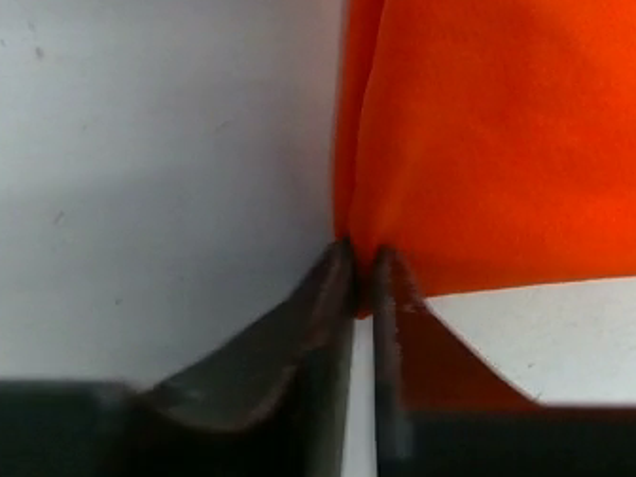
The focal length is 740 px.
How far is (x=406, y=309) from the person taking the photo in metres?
0.11

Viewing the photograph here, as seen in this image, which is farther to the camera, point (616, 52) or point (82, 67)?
point (616, 52)

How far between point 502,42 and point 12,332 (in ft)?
0.34

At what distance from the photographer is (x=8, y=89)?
11.6 cm

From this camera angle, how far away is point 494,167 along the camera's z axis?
0.488 feet

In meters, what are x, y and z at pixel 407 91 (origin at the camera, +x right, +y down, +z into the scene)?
(0.017, -0.028, 0.138)

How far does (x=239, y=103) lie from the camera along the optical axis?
0.13m

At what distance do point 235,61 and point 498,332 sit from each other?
98 mm

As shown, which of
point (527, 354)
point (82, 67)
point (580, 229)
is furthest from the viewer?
point (527, 354)

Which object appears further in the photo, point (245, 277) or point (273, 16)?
point (245, 277)

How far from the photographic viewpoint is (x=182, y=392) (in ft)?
0.26

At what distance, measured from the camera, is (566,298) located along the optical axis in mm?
190

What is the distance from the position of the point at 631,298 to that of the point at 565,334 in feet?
0.08

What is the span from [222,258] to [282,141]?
0.03 meters

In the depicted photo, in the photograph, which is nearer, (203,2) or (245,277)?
(203,2)

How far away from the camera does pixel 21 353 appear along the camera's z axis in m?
0.14

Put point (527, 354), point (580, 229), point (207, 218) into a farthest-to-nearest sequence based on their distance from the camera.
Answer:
point (527, 354) → point (580, 229) → point (207, 218)

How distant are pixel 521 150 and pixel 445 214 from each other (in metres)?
0.02

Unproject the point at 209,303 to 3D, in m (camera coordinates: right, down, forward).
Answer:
(-0.021, 0.012, 0.148)

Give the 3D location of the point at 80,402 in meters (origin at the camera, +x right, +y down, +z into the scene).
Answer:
(-0.011, 0.007, 0.036)

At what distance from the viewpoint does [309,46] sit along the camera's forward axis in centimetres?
13.2

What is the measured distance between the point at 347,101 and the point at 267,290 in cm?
4.1

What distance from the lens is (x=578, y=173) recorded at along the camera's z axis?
153 millimetres
